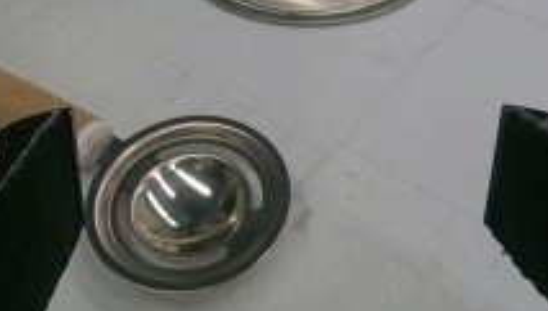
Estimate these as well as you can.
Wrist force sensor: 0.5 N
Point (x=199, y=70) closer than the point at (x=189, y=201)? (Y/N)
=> N
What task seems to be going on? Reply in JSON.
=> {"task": "possibly reaching for or placing a metal kitchen utensil", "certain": false}
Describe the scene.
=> A shiny metal utensil with a cupped center and curved slots rests on a pale surface, between two dark gripper fingers. Part of another rounded metal object shows at the top edge, and something tan or wooden is at the left.
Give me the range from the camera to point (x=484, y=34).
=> 273mm
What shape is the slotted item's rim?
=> Its rim is round.
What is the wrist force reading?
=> The wrist force sensor reads 0.5 N.
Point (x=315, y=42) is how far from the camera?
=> 270mm
